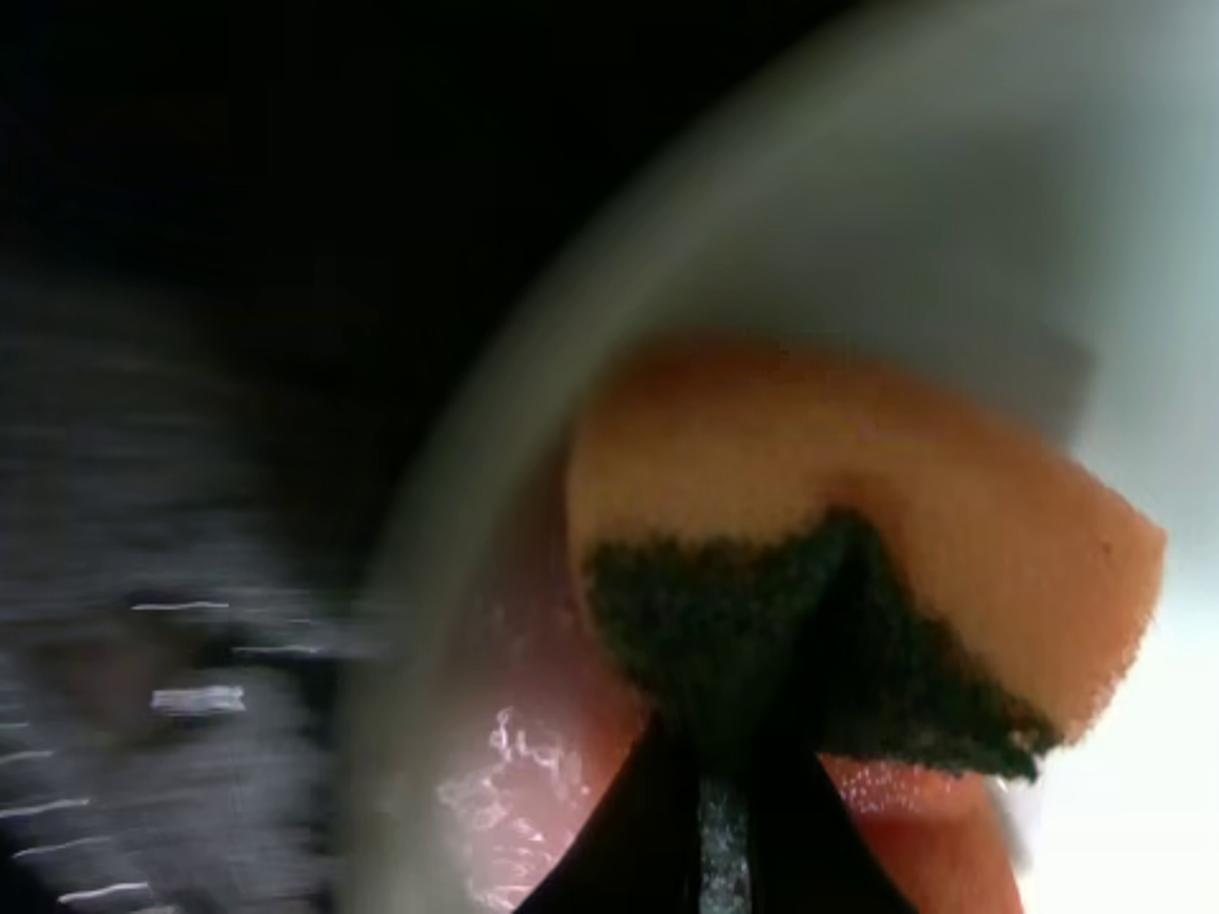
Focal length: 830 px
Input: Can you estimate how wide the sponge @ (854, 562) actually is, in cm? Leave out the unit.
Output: 4.2
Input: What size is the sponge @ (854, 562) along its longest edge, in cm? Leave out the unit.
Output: 6.8
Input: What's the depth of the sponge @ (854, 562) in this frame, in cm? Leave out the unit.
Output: 8.6
